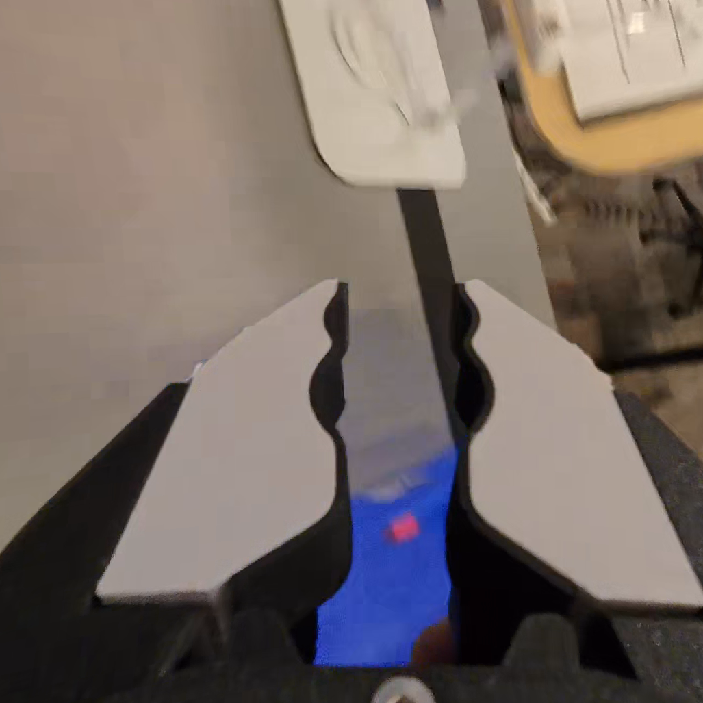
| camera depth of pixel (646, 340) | 224.2 centimetres |
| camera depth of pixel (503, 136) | 54.9 centimetres |
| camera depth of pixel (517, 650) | 5.7 centimetres |
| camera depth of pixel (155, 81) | 33.6 centimetres |
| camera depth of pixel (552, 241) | 191.0 centimetres |
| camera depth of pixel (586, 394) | 8.9 centimetres |
